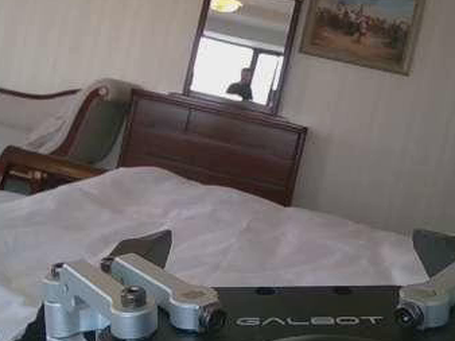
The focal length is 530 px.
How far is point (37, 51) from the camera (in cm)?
377.5
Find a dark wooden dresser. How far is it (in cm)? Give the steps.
Position in the image: (206, 142)
Edges: (127, 125), (298, 165)
Size in the image = √((298 − 127)² + (165 − 125)²) = 176 px
Actual size ≈ 108.3 cm
Depth = focal length × actual size / size in the image = 530 × 108.3 / 176 = 326.1 cm
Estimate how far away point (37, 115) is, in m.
3.636
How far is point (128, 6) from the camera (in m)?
3.741
